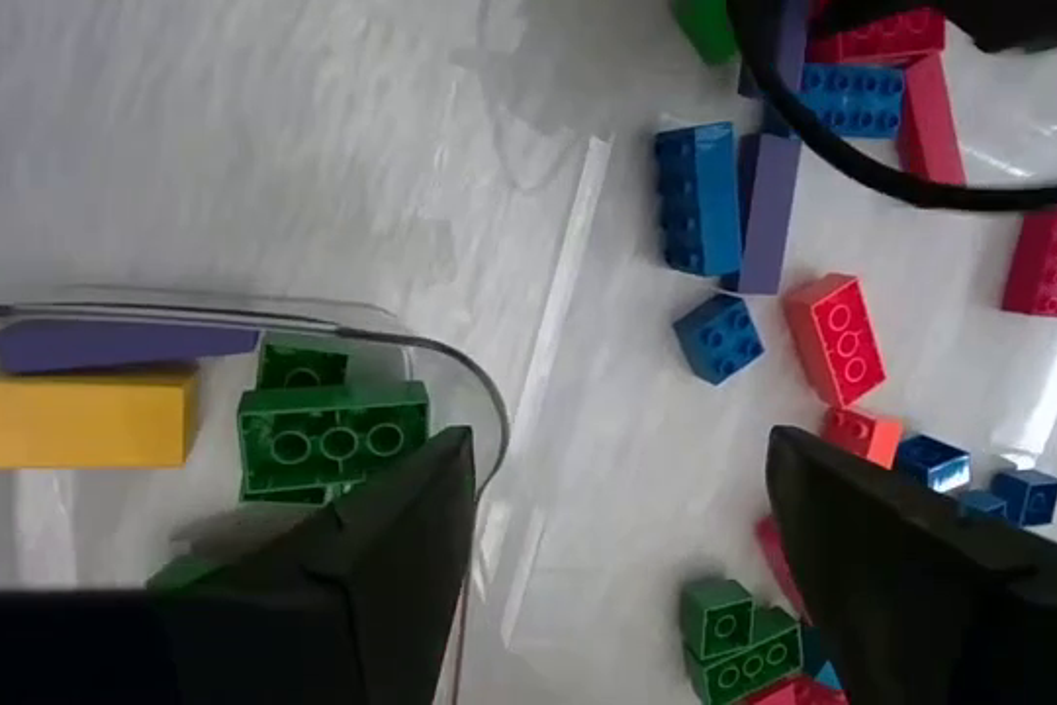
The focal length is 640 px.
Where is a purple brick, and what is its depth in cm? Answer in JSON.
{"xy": [47, 343], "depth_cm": 19.8}
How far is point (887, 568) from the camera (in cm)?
7.3
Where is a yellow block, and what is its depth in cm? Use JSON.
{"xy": [81, 420], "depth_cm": 20.9}
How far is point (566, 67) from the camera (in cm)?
27.4
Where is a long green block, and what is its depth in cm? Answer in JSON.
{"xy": [731, 676], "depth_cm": 36.3}
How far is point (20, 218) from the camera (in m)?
0.221
